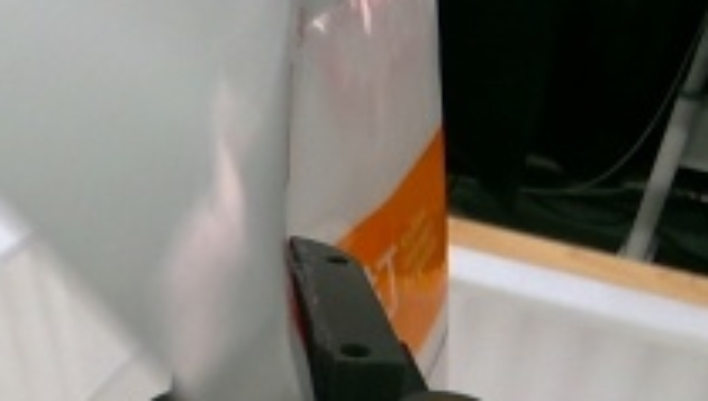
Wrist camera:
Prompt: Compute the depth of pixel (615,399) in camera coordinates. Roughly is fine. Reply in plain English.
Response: Measured from the camera, pixel (615,399) is 0.2 m away.

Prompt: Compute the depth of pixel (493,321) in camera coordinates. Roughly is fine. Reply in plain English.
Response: Measured from the camera, pixel (493,321) is 0.2 m away.

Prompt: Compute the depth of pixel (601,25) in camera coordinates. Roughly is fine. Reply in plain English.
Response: Measured from the camera, pixel (601,25) is 1.7 m away.

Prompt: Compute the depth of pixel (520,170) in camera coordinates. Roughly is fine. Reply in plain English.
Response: Measured from the camera, pixel (520,170) is 1.7 m away.

